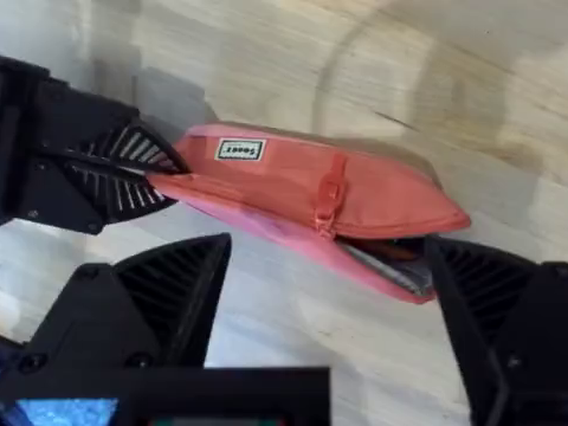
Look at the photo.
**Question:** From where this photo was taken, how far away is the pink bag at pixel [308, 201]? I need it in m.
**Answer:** Approx. 0.29 m

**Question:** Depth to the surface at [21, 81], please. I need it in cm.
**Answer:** Approx. 27 cm

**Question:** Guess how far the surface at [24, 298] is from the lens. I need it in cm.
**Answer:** Approx. 50 cm

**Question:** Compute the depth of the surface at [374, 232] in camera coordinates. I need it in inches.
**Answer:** Approx. 11 in

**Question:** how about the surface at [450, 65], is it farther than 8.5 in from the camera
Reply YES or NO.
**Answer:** YES

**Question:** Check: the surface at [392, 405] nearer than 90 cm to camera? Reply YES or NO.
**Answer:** YES

